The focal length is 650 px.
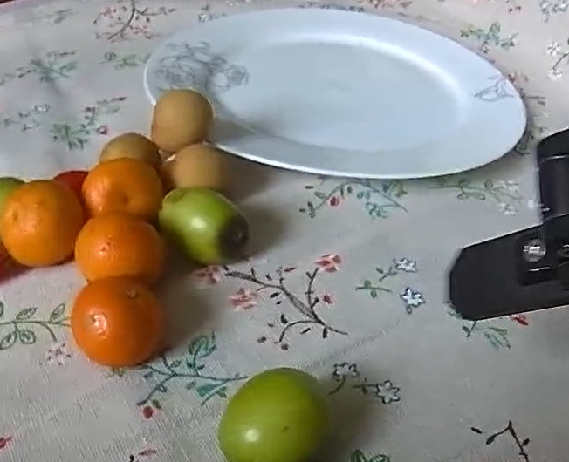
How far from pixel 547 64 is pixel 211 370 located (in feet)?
1.121

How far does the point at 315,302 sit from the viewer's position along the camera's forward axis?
0.236 m

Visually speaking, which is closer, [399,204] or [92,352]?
[92,352]

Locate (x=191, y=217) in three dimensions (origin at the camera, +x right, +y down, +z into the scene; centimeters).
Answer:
(-3.4, -0.5, 23.8)

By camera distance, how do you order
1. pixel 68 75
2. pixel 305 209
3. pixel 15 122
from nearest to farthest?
pixel 305 209, pixel 15 122, pixel 68 75

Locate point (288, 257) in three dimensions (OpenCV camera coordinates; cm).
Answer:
(0.2, 1.0, 25.6)

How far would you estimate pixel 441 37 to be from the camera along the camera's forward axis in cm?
41.5

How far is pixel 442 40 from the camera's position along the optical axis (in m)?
0.412

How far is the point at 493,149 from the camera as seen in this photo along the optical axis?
30.9 centimetres

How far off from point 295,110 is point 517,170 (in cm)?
11.8

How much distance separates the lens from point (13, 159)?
302 millimetres

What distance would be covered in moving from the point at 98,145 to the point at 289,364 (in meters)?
0.165

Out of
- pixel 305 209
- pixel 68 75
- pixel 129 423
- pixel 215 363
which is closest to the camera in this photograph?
pixel 129 423

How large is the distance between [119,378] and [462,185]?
0.187 m

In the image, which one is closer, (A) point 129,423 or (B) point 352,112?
(A) point 129,423

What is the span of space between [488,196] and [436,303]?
8.4 cm

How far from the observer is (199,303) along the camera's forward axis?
0.764 ft

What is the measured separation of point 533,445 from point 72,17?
0.395 meters

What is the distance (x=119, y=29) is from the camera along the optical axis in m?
0.426

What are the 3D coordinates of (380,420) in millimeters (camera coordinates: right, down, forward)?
(31, 59, 197)

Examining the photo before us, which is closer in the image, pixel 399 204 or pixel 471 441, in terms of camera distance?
pixel 471 441

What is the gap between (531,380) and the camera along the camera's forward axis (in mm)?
213

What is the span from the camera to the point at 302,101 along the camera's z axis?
0.349 metres
